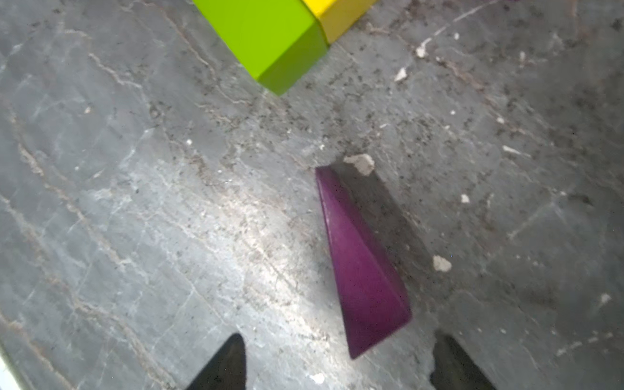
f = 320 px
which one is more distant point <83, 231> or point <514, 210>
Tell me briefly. It's point <83, 231>.
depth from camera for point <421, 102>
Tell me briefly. About 5.0in.
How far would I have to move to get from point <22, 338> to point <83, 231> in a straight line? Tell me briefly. Straight line: 2.4in.
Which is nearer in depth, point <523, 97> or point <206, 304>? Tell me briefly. The nearer one is point <523, 97>.
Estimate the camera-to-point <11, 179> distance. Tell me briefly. Maybe 6.7in.
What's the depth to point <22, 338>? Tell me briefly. It's roughly 7.0in from the lens.
